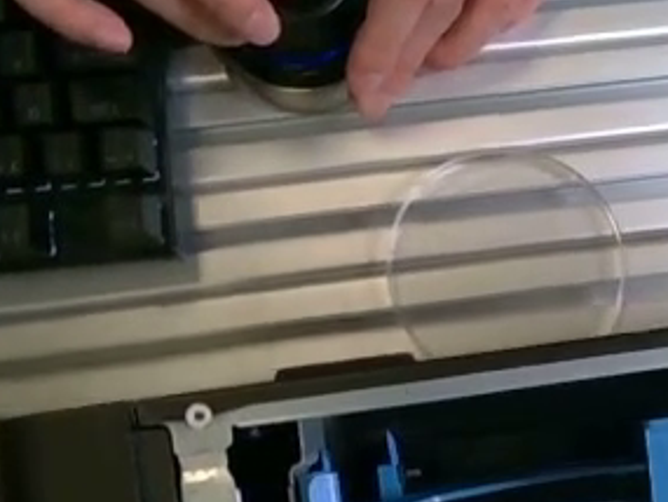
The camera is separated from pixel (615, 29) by 380 mm.
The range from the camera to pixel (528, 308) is 358 mm.
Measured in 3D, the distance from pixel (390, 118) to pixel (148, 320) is 123 mm.
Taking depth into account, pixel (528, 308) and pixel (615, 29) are 122 mm apart.
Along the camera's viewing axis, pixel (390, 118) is 379 mm out.
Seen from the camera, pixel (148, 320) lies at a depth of 369 mm.
